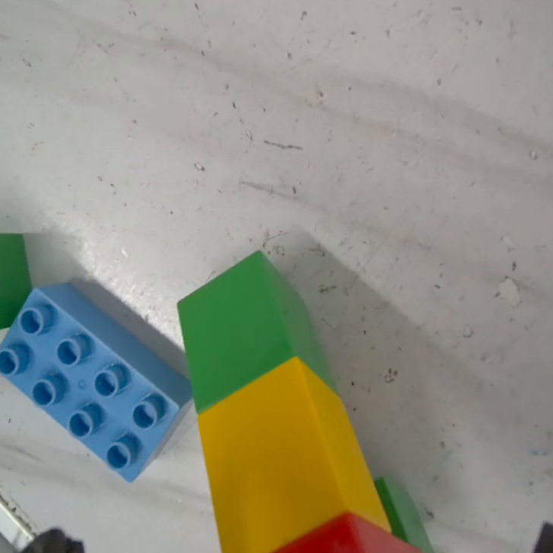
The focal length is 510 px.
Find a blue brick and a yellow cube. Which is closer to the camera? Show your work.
Blue brick: at (86, 372), depth: about 17.3 cm
Yellow cube: at (285, 457), depth: about 12.0 cm
Compare the depths: 12.0 < 17.3
Closer to the camera: yellow cube
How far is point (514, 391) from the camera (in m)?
0.174
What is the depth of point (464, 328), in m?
0.175
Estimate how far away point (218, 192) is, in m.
0.185
